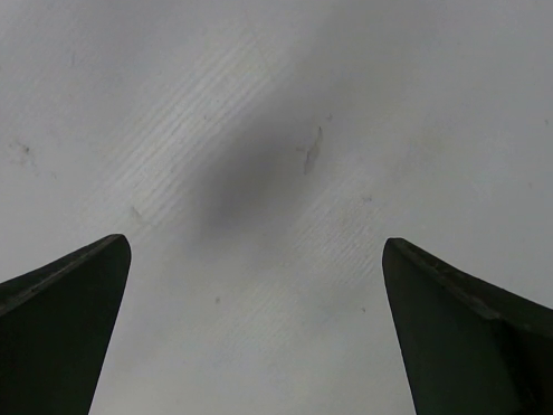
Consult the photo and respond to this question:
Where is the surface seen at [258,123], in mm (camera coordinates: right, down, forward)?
(-11, -49, 256)

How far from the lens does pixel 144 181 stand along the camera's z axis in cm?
25.8

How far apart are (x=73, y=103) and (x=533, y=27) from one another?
0.274 m

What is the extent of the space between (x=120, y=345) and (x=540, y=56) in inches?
12.30

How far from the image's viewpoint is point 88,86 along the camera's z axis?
24.6 centimetres

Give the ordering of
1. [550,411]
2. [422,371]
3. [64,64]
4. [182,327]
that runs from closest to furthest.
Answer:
[550,411] < [422,371] < [64,64] < [182,327]

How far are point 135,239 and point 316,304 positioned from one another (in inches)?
4.69

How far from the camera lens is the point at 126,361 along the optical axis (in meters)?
0.278

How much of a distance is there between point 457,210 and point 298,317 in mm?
120

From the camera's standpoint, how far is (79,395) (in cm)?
11.4

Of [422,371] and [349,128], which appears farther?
[349,128]

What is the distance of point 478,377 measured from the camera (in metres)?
0.086

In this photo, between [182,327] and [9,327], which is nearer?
[9,327]

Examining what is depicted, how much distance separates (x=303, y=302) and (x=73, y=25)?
0.212 m

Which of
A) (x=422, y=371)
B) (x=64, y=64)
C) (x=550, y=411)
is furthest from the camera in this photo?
(x=64, y=64)

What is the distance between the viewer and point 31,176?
0.831 ft

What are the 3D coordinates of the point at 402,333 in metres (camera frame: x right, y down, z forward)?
(0.038, 0.038, 0.133)

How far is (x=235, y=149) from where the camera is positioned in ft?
0.845

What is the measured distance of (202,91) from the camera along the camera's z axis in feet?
0.822

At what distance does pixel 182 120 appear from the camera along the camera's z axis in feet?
0.829

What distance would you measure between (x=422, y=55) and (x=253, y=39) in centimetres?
10.0

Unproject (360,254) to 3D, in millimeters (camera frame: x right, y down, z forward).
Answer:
(52, 29, 274)
